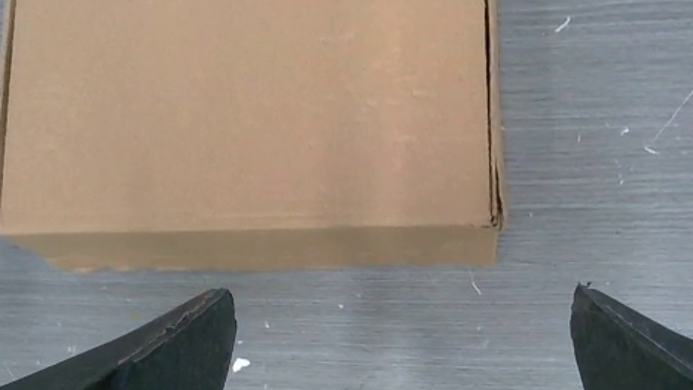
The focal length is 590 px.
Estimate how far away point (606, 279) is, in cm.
32.2
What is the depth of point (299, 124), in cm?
28.6
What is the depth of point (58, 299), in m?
0.35
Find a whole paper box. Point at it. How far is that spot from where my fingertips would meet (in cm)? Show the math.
Where the fingertips would meet: pixel (396, 298), depth ≈ 14.9 cm
Whole paper box: pixel (250, 75), depth ≈ 29.2 cm
Forward = object depth - fingertip depth = 29.2 - 14.9 = 14.3 cm
Right of the fingertips ≈ -7.5 cm
Down from the fingertips ≈ -9.4 cm
Straight-line distance = √(forward² + right² + down²) = √(14.3² + (-7.5)² + (-9.4)²) = 18.7 cm
